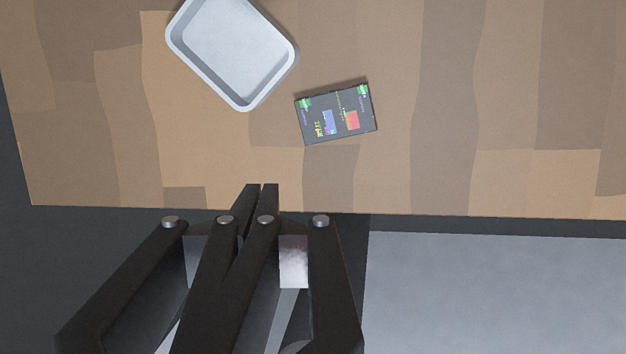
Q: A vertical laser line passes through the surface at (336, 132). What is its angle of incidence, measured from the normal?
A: 0°
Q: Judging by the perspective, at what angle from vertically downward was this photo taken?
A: 19°
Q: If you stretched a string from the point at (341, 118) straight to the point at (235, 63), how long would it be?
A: 10.9 centimetres
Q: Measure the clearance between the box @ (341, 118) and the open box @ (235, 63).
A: 2.1 centimetres
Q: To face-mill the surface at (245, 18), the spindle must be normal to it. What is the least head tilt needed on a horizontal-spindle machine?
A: 90°
